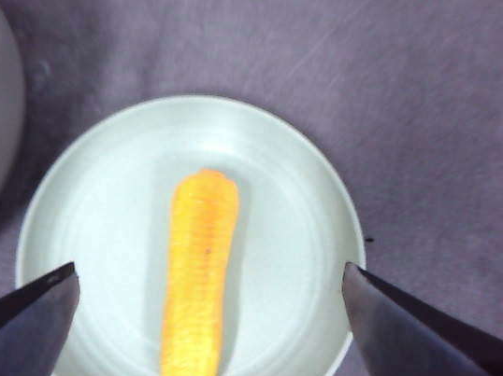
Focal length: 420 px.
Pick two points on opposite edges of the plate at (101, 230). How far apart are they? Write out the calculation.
Physical size ~ 19.9 cm
Edge pixels: (17, 256), (365, 256)
Apparent size = 365 - 17 = 348 px
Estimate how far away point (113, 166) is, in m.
0.270
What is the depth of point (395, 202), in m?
0.272
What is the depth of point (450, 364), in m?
0.084
